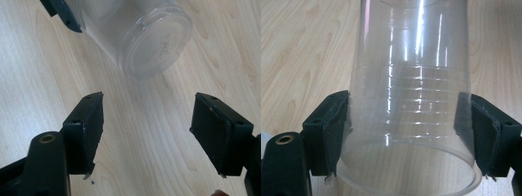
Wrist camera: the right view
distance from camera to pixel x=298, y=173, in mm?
I'd say 51mm.
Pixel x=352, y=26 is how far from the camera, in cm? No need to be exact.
That's 30cm.
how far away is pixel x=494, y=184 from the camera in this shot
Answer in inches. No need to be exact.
It's 6in away.
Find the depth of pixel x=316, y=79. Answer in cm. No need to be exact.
It's 25cm away.
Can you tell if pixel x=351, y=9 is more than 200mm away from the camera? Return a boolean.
true
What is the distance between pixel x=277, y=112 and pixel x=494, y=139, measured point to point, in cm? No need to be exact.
Somewhere around 25cm.
